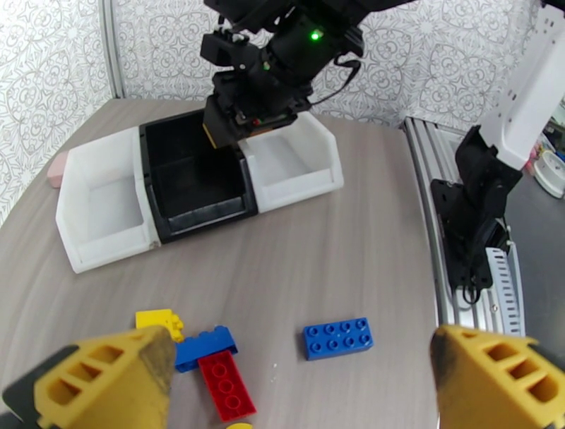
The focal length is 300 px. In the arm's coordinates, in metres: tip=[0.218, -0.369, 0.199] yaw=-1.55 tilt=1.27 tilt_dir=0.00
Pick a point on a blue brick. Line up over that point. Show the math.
Blue brick: at (338, 336)
Where the gripper would land: (285, 403)
Gap right in the picture ≈ 0.048 m
Gap up in the picture ≈ 0.065 m
Picture right, in the arm's axes = (cos(yaw), sin(yaw)) = (cos(-1.55), sin(-1.55)) = (0.021, -1.000)
Picture up, in the arm's axes = (-sin(yaw), cos(yaw)) = (1.000, 0.021)
Move = gap right × picture right + gap up × picture up = 0.048 × (0.021, -1.000) + 0.065 × (1.000, 0.021) = (0.066, -0.047) m
Goal = tip + move = (0.218, -0.369) + (0.066, -0.047) = (0.284, -0.416) m
Length of the move = √(0.066² + (-0.047)²) = 0.081 m
Lined up to begin with (within 0.02 m)? 0.081 ≥ 0.02, so no
